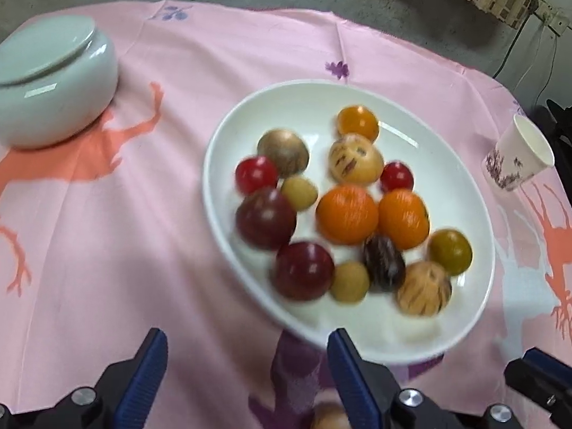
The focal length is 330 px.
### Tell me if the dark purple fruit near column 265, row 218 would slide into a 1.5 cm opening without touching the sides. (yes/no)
No.

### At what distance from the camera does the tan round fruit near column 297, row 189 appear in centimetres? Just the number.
22.5

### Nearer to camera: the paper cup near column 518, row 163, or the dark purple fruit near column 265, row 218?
dark purple fruit

